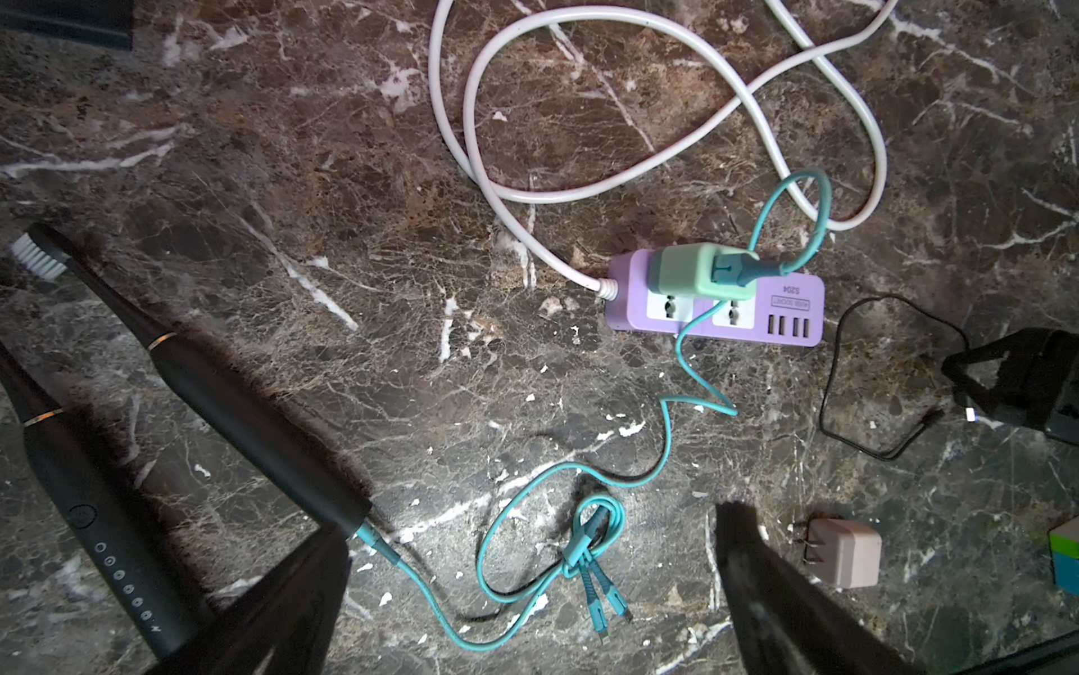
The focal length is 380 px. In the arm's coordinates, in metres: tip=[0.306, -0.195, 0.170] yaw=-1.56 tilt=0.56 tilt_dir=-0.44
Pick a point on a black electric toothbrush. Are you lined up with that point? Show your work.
Black electric toothbrush: pixel (271, 441)
Spot straight below the gripper: (467, 419)
Gap right in the picture ≈ -0.105 m
Gap up in the picture ≈ -0.002 m
Picture right, in the arm's axes = (cos(yaw), sin(yaw)) = (cos(-1.56), sin(-1.56)) = (0.011, -1.000)
Picture up, in the arm's axes = (-sin(yaw), cos(yaw)) = (1.000, 0.011)
Move = gap right × picture right + gap up × picture up = -0.105 × (0.011, -1.000) + (-0.002) × (1.000, 0.011) = (-0.003, 0.105) m
New position = tip + move = (0.306, -0.195) + (-0.003, 0.105) = (0.303, -0.090) m
Distance to move = √((-0.003)² + 0.105²) = 0.105 m
Lined up (within 0.02 m)? 0.105 ≥ 0.02, so no
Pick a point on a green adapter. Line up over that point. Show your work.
Green adapter: pixel (683, 273)
Spot straight below the gripper: (467, 419)
Gap right in the picture ≈ 0.109 m
Gap up in the picture ≈ 0.082 m
Picture right, in the arm's axes = (cos(yaw), sin(yaw)) = (cos(-1.56), sin(-1.56)) = (0.011, -1.000)
Picture up, in the arm's axes = (-sin(yaw), cos(yaw)) = (1.000, 0.011)
Move = gap right × picture right + gap up × picture up = 0.109 × (0.011, -1.000) + 0.082 × (1.000, 0.011) = (0.083, -0.108) m
New position = tip + move = (0.306, -0.195) + (0.083, -0.108) = (0.389, -0.303) m
Distance to move = √(0.083² + (-0.108)²) = 0.136 m
Lined up before the move (within 0.02 m)? 0.136 ≥ 0.02, so no
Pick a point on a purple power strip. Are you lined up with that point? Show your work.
Purple power strip: pixel (781, 317)
Spot straight below the gripper: (467, 419)
Gap right in the picture ≈ 0.217 m
Gap up in the picture ≈ 0.062 m
Picture right, in the arm's axes = (cos(yaw), sin(yaw)) = (cos(-1.56), sin(-1.56)) = (0.011, -1.000)
Picture up, in the arm's axes = (-sin(yaw), cos(yaw)) = (1.000, 0.011)
Move = gap right × picture right + gap up × picture up = 0.217 × (0.011, -1.000) + 0.062 × (1.000, 0.011) = (0.064, -0.216) m
New position = tip + move = (0.306, -0.195) + (0.064, -0.216) = (0.370, -0.411) m
Distance to move = √(0.064² + (-0.216)²) = 0.225 m
Lined up (within 0.02 m)? 0.225 ≥ 0.02, so no
